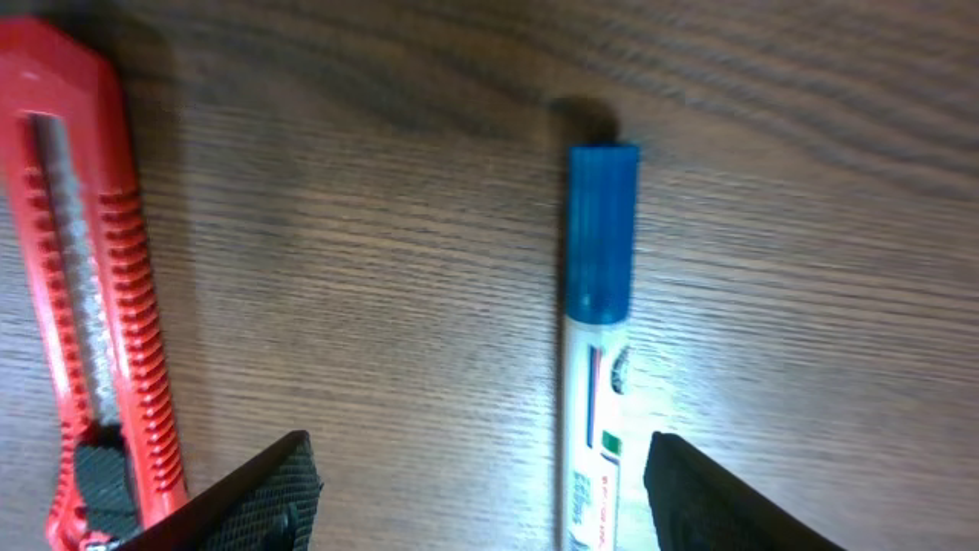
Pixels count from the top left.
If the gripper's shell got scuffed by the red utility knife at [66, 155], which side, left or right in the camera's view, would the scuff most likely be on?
Left.
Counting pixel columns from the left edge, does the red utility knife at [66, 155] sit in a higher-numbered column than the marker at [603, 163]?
No.
